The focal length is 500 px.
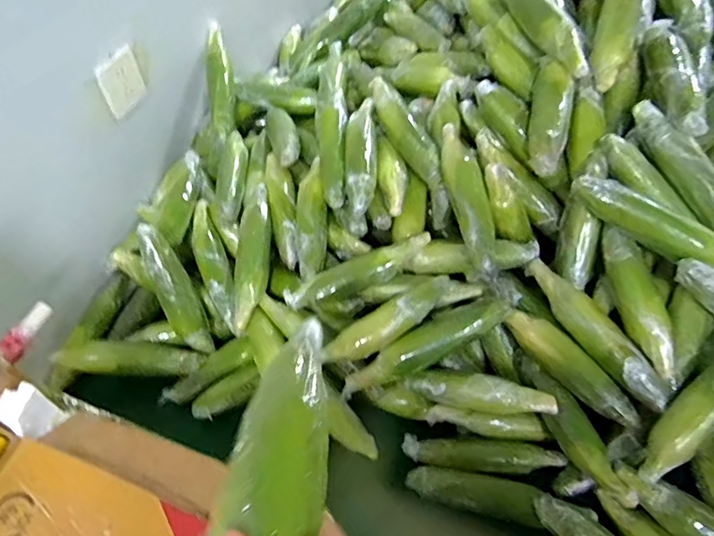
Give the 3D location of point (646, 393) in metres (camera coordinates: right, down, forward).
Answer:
(0.390, 0.170, 0.687)

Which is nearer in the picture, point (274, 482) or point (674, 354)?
point (274, 482)

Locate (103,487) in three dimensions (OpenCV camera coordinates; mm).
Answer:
(-248, 215, 475)

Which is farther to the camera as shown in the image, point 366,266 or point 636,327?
point 366,266

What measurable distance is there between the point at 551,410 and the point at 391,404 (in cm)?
23.8

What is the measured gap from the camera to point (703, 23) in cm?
80.6

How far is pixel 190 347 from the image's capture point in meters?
0.847

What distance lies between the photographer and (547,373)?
2.459ft

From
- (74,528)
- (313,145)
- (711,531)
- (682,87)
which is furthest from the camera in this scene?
(313,145)

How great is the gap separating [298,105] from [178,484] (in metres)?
0.785

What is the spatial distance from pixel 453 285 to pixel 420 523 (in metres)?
0.367

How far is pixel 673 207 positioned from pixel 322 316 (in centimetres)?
55.4

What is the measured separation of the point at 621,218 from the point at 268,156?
0.602m

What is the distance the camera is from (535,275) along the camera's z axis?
30.57 inches

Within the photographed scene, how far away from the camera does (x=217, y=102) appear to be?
101.3 cm

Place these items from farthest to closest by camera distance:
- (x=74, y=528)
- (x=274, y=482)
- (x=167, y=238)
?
(x=167, y=238), (x=74, y=528), (x=274, y=482)

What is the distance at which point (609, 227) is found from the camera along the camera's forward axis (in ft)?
2.403

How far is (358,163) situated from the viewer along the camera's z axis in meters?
0.826

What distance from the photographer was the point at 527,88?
83.9 centimetres

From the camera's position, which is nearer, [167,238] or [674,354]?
[674,354]

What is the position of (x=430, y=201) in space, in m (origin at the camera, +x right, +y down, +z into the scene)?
(0.128, -0.117, 0.876)

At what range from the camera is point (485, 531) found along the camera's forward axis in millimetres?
740

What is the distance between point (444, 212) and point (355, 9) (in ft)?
1.973
